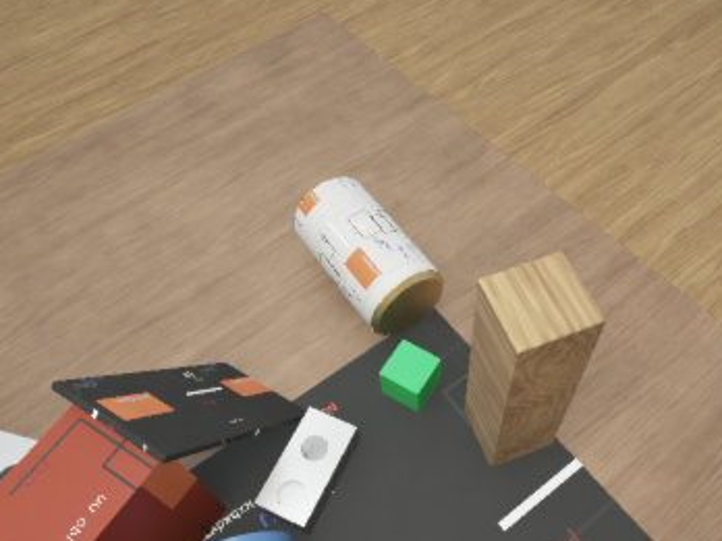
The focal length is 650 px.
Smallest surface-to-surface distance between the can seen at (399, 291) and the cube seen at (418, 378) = 0.7 inches
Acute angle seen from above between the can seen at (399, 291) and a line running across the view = 57 degrees
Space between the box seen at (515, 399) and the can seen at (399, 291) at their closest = 3.1 inches
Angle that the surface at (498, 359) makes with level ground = 90 degrees
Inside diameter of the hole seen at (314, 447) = 0.7 inches
